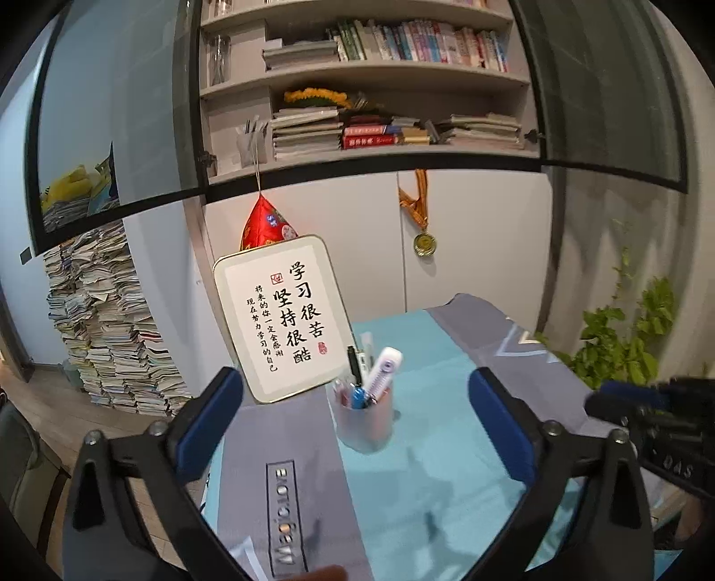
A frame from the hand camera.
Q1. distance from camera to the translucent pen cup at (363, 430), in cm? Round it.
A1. approx. 28 centimetres

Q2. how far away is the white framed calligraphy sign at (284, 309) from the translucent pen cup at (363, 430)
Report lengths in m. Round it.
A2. approx. 0.22 metres

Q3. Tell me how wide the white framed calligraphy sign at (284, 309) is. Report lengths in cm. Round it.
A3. approx. 19 centimetres

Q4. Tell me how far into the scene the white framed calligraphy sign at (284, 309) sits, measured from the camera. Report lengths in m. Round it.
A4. approx. 0.42 metres

